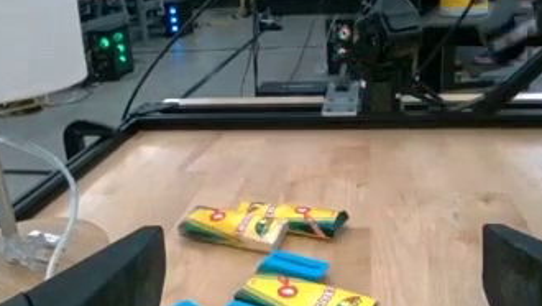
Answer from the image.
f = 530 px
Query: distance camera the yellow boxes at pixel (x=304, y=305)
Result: 0.375 m.
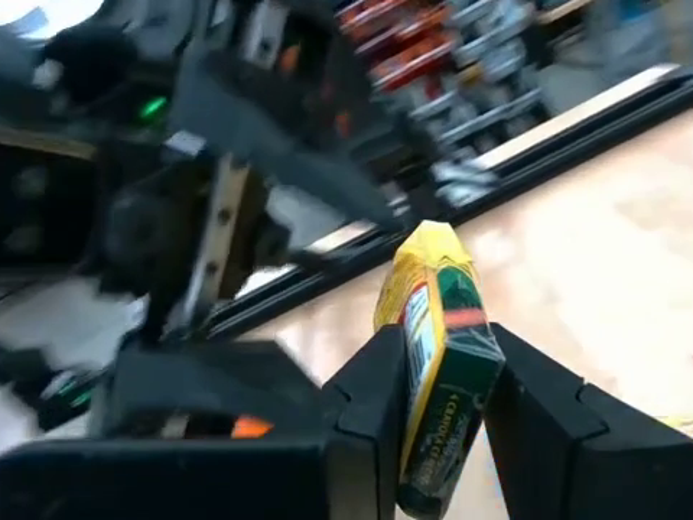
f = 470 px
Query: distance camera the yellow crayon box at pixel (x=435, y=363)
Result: 0.075 m.
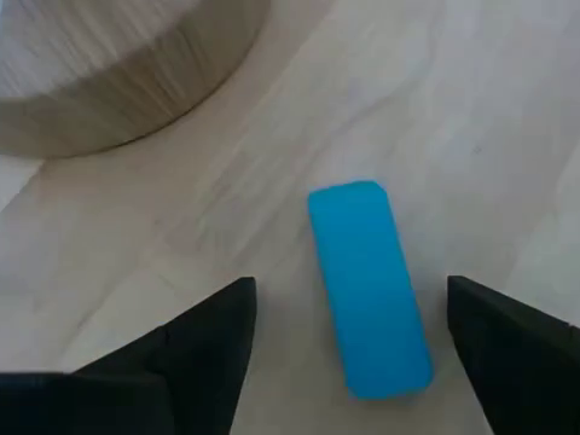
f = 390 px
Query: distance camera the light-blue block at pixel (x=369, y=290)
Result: 0.099 m.
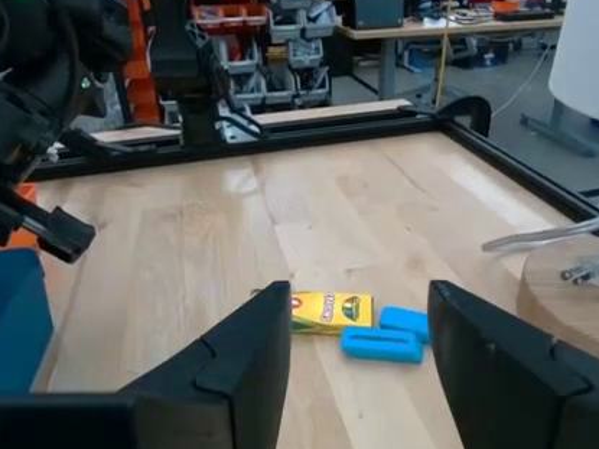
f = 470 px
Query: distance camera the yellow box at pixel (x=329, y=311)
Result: 0.359 m.
